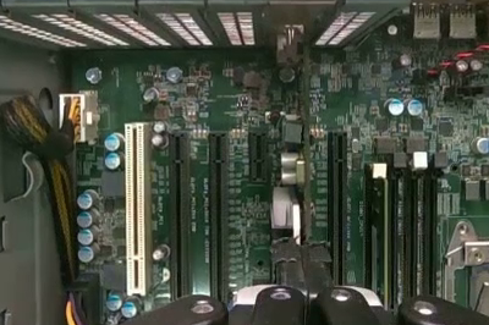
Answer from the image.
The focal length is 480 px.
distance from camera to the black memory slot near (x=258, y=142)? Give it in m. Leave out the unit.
0.242
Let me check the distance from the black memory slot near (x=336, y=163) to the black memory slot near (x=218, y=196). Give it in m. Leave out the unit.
0.063
